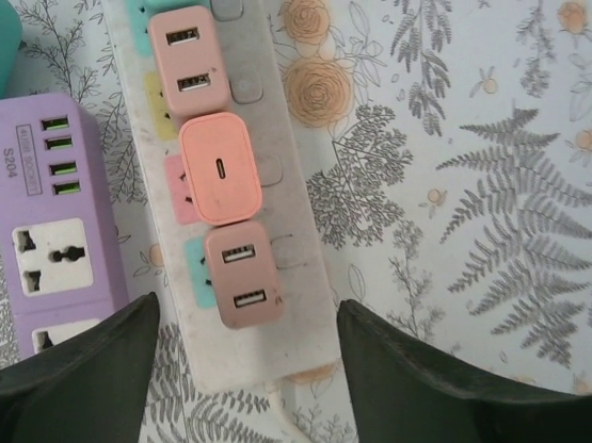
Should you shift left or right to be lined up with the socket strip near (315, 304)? right
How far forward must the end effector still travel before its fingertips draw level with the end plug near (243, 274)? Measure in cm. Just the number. 2.0
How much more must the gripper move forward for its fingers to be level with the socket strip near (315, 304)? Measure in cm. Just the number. 3.6
